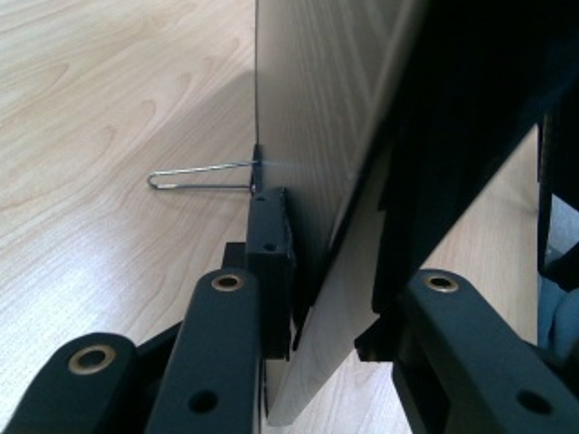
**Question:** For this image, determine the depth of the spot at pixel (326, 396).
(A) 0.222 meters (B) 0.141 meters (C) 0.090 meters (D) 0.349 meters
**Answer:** (A) 0.222 meters

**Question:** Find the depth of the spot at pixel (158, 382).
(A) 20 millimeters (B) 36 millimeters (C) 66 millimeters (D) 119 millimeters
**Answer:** (C) 66 millimeters

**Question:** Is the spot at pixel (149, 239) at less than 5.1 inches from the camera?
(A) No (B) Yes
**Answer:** (A) No

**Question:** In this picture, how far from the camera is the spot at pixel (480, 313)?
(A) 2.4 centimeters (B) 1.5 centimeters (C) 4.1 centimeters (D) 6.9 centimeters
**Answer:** (D) 6.9 centimeters

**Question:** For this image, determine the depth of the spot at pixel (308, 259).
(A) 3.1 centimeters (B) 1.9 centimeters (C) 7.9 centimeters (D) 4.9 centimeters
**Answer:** (C) 7.9 centimeters

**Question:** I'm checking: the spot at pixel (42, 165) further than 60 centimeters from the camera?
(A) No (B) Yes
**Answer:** (A) No

